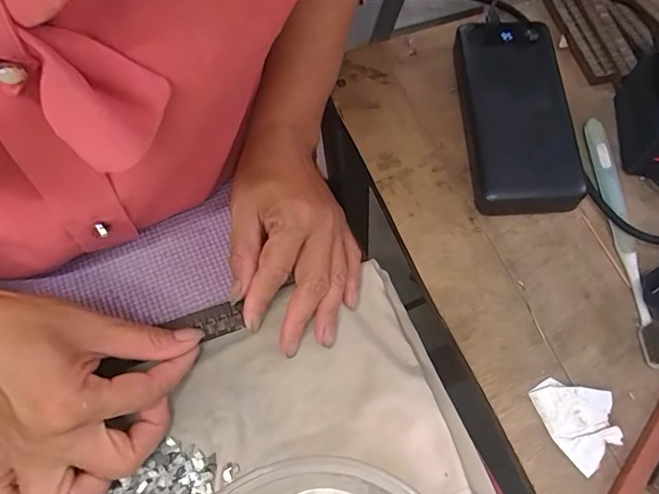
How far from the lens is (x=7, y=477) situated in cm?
26.3

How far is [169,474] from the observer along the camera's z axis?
0.29 metres

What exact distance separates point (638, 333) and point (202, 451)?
0.28 meters

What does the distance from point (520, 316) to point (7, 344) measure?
27.5 cm

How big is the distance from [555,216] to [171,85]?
24.4 cm

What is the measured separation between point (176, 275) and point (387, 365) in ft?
0.52

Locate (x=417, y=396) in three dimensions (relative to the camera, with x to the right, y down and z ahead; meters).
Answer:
(0.056, 0.095, 0.288)

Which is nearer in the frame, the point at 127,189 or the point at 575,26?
the point at 127,189

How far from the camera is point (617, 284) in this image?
0.29 m

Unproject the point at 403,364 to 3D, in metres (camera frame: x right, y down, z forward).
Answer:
(0.049, 0.078, 0.303)

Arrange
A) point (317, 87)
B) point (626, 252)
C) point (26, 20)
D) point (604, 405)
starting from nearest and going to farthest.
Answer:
1. point (26, 20)
2. point (604, 405)
3. point (626, 252)
4. point (317, 87)

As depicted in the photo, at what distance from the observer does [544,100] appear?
0.33m

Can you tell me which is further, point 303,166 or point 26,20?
point 303,166

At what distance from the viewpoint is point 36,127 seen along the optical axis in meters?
0.23

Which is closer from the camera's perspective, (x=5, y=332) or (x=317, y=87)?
(x=5, y=332)

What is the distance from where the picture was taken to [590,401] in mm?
250

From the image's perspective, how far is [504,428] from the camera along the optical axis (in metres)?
0.26

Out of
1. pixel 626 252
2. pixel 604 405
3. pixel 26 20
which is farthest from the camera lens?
pixel 626 252

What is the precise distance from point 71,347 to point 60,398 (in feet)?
0.09

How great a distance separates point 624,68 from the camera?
33.7 cm

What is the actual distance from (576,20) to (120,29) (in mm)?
342

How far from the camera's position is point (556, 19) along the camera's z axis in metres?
0.38

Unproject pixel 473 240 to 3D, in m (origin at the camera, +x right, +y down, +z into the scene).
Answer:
(0.099, -0.004, 0.308)
